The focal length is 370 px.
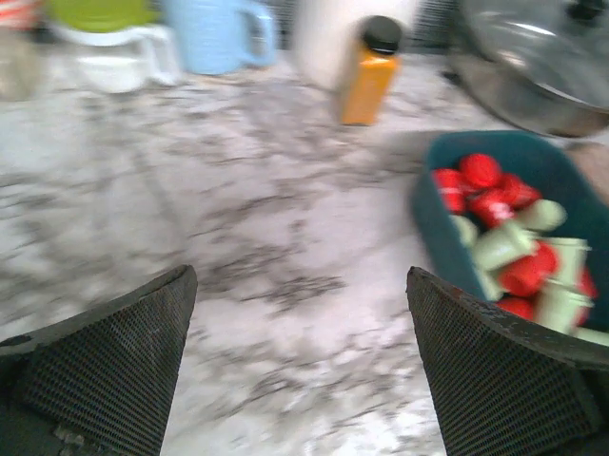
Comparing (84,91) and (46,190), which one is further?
(84,91)

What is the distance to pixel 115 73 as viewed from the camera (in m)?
0.372

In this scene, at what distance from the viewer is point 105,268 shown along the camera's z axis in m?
0.294

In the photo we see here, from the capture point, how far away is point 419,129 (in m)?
0.439

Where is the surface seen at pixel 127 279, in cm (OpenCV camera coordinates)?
(-14.0, 4.0, 29.3)

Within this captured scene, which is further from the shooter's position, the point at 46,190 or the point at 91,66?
the point at 91,66

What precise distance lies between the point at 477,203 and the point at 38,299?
0.386 m

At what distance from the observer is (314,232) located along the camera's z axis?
34.5 cm

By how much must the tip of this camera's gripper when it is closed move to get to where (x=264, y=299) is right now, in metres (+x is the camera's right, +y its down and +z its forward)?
(-0.027, 0.040, 0.155)

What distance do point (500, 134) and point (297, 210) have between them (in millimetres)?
210

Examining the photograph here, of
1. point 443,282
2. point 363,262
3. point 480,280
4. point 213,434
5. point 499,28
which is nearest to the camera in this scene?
point 443,282

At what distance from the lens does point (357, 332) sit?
30.5 cm

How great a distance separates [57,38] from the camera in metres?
0.399

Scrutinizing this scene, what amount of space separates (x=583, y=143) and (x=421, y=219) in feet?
0.899

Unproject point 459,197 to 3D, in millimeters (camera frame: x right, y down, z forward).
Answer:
(149, -31, 359)

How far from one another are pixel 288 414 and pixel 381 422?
0.069 metres

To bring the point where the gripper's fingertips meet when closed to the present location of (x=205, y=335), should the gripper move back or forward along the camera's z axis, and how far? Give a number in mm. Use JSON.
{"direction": "forward", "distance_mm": 133}

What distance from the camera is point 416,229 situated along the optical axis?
0.366 meters

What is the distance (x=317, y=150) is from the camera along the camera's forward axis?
39.4 cm

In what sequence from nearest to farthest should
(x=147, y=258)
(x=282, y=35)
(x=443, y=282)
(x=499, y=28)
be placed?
(x=443, y=282)
(x=147, y=258)
(x=282, y=35)
(x=499, y=28)

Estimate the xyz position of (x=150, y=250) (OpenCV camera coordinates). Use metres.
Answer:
(-0.127, 0.017, 0.308)

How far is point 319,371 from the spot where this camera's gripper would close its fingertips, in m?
0.164

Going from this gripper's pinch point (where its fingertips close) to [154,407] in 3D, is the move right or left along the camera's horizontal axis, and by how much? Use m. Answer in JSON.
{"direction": "left", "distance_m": 0.039}

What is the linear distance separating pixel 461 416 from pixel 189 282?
101 millimetres

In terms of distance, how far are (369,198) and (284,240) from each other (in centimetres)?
10.2

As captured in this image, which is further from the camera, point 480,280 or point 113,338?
point 480,280

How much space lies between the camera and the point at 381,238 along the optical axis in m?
0.354
